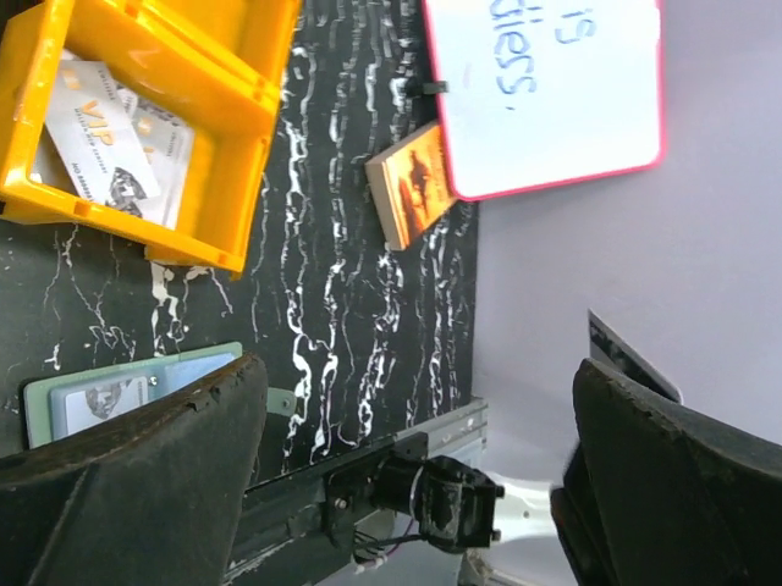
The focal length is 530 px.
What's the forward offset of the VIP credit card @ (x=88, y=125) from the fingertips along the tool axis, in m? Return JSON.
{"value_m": 0.192}

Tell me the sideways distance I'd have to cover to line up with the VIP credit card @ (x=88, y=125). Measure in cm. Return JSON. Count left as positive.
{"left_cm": 19.6}

